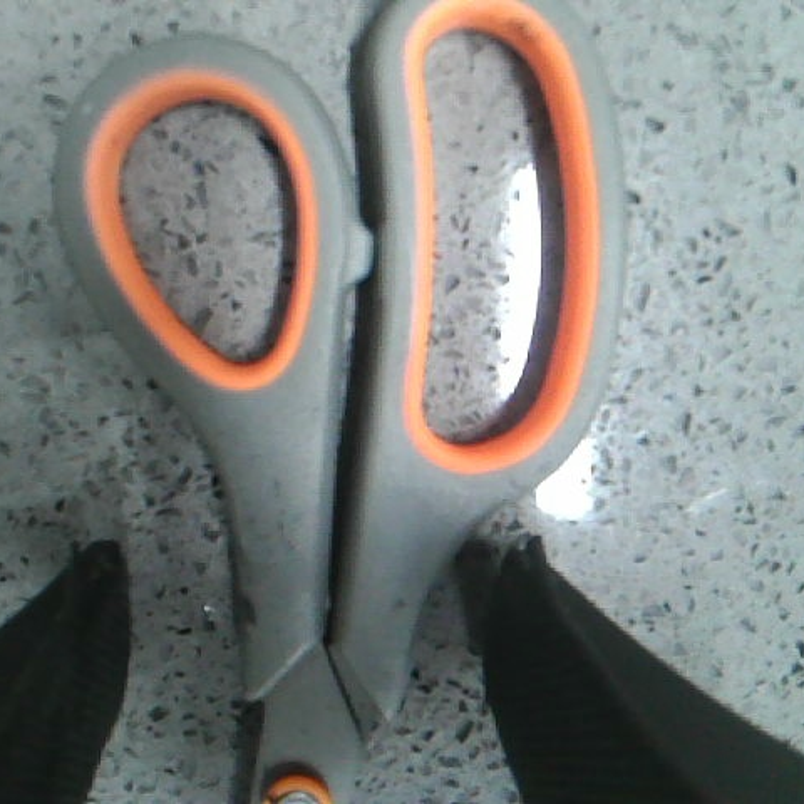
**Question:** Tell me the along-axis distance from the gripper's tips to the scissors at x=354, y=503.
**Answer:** 6 mm.

